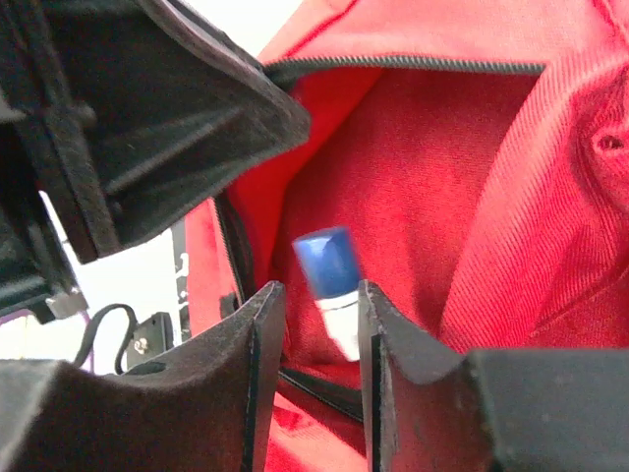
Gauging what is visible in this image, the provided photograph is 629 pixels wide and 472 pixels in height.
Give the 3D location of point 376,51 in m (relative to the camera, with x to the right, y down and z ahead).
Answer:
(0.018, -0.053, 0.122)

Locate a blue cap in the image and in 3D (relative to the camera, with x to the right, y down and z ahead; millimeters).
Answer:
[328, 270], at (5, 13, 156)

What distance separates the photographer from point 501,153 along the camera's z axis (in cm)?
10.8

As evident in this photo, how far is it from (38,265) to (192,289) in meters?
0.202

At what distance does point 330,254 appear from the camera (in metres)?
0.155

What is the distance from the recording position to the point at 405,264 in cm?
20.7

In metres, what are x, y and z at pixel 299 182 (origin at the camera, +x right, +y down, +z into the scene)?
(-0.009, -0.033, 0.262)

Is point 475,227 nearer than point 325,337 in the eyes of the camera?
Yes

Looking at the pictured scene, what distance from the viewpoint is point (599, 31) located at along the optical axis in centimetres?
10.8

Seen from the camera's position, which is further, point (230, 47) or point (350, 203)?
point (350, 203)

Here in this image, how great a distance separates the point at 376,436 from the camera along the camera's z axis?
0.331ft

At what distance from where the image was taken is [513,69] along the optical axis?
0.111 m

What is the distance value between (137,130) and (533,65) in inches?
4.08

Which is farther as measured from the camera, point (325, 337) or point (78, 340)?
point (78, 340)

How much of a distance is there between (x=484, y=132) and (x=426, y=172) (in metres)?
0.033

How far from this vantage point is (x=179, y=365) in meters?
0.076

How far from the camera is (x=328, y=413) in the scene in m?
0.164

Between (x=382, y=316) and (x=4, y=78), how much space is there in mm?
87
